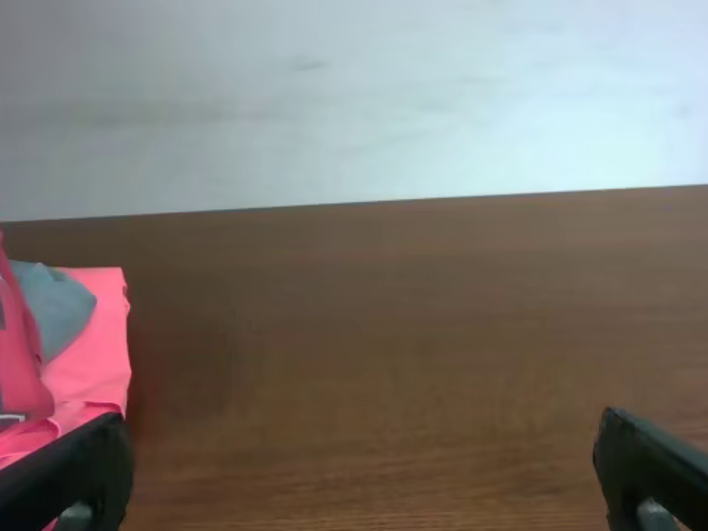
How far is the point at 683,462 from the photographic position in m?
0.07

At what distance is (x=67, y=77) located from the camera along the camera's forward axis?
0.55 metres

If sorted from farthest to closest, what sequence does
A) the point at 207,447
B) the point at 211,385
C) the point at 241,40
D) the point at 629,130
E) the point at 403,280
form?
the point at 629,130, the point at 241,40, the point at 403,280, the point at 211,385, the point at 207,447

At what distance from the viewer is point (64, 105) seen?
0.56 metres

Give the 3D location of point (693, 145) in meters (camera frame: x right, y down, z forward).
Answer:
(0.436, -0.154, 0.596)

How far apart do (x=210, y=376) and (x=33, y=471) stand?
299 mm

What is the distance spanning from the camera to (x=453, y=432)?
30.0cm

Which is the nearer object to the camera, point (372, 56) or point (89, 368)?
point (89, 368)

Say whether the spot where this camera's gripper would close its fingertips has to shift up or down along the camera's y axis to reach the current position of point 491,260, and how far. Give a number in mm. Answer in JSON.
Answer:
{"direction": "up", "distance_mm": 39}

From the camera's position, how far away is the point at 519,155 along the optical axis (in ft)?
1.97

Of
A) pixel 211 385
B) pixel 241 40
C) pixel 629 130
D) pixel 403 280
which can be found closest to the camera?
pixel 211 385

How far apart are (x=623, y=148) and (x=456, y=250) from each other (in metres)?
0.28

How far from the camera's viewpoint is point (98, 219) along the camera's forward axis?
0.63m

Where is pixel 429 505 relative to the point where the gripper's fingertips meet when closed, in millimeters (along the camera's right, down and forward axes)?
(40, 97, 164)

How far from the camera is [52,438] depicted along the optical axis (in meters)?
0.26

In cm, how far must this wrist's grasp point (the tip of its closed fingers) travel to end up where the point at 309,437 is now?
22.4

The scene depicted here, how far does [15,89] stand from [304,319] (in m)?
0.45

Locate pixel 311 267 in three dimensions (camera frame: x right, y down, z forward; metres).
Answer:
(-0.042, 0.002, 0.490)

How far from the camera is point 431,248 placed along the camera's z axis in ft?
1.68

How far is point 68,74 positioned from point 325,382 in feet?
1.55

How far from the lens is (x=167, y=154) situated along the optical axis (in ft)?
1.94

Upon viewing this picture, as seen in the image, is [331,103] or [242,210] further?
[242,210]

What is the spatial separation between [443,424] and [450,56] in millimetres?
415

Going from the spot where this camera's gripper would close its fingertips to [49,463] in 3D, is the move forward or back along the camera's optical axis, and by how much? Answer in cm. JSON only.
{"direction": "back", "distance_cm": 2.2}

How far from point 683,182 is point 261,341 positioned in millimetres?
590

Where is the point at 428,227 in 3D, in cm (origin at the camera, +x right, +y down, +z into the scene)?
(8.7, -4.3, 55.4)

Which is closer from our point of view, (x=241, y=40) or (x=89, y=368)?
(x=89, y=368)
